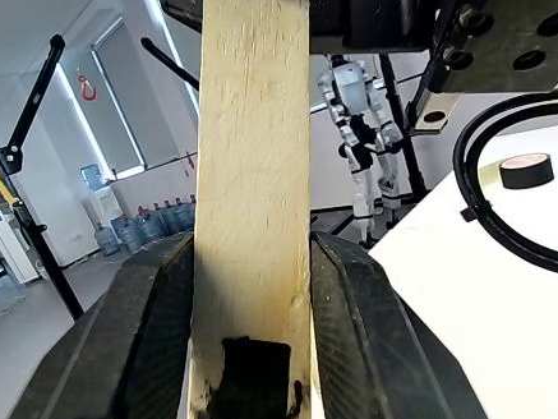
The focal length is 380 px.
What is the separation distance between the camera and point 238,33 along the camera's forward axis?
0.332 feet

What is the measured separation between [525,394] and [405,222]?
0.493 metres

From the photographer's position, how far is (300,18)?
0.335 feet

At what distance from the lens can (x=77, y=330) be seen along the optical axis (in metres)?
0.061

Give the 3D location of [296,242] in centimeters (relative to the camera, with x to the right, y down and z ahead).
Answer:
(0.4, 0.8, 9.2)

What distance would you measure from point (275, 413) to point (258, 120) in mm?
69

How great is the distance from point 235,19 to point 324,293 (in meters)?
0.073

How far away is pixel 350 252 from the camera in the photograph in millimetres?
81

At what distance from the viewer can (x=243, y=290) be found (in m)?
0.090

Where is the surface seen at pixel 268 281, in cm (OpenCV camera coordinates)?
(-0.3, 1.7, 9.1)

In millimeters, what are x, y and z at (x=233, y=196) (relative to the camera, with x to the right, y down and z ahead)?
(-11, -3, 94)

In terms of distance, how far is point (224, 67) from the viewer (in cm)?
10.0

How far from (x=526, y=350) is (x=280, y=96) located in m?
0.476

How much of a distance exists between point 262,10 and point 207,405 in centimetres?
9.8

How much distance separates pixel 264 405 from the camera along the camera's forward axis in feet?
0.285

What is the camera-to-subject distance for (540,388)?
1.291ft

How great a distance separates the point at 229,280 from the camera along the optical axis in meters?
0.091
